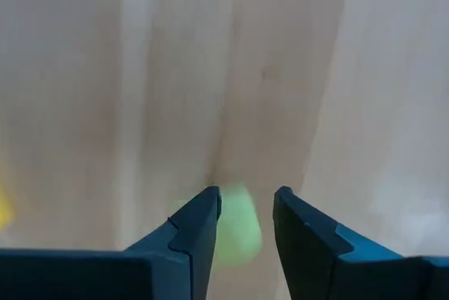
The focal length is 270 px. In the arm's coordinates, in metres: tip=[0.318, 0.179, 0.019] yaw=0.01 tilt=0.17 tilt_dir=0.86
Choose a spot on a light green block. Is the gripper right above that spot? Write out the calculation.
Light green block: pixel (238, 225)
Spot straight below the gripper: (233, 179)
Gap right in the picture ≈ 0.003 m
Gap up in the picture ≈ -0.027 m
Picture right, in the arm's axes = (cos(yaw), sin(yaw)) = (cos(0.01), sin(0.01)) = (1.000, 0.010)
Picture up, in the arm's axes = (-sin(yaw), cos(yaw)) = (-0.010, 1.000)
Move = gap right * picture right + gap up * picture up = 0.003 * (1.000, 0.010) + (-0.027) * (-0.010, 1.000) = (0.003, -0.027) m
New position = tip + move = (0.318, 0.179) + (0.003, -0.027) = (0.321, 0.152) m
Distance to move = sqrt(0.003^2 + (-0.027)^2) = 0.027 m
Lined up (within 0.02 m)? 0.027 >= 0.02, so no
